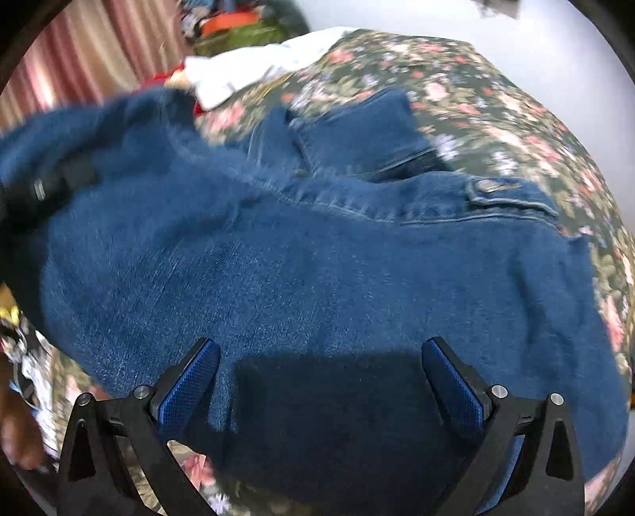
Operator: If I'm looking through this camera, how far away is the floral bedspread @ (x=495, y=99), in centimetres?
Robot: About 29.2 cm.
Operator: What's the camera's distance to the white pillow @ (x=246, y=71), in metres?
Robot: It's about 0.352 m away.
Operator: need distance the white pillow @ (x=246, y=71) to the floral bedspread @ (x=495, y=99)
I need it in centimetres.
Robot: Straight line: 49.6 cm.
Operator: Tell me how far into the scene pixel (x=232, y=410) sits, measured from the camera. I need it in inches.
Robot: 3.8 in or so.
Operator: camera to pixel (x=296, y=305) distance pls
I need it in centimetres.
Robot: The depth is 12.8 cm.
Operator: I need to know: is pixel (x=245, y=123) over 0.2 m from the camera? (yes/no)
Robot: Yes.
